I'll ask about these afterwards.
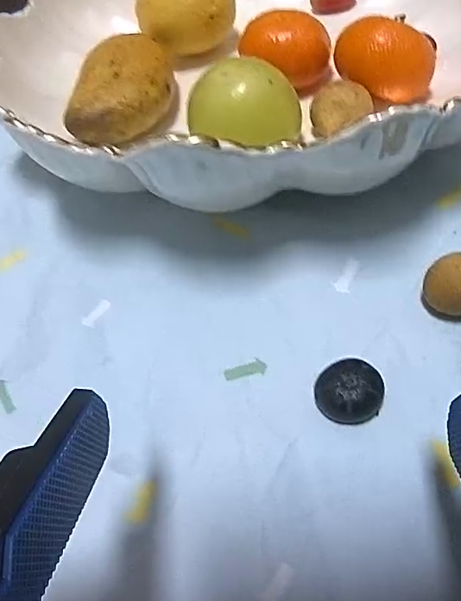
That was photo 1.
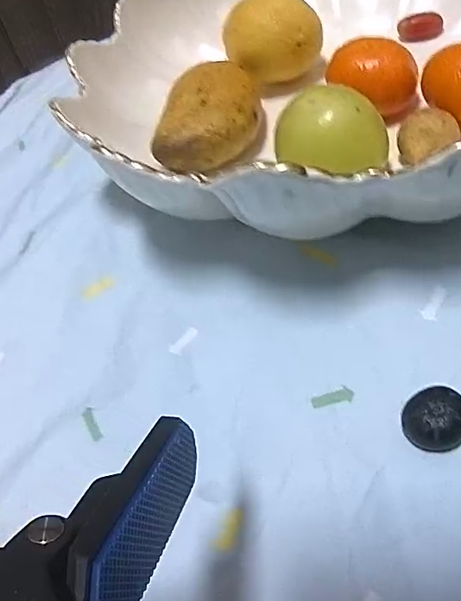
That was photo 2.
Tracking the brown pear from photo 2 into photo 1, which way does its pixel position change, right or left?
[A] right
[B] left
B
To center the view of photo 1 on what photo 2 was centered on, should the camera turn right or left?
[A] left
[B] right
A
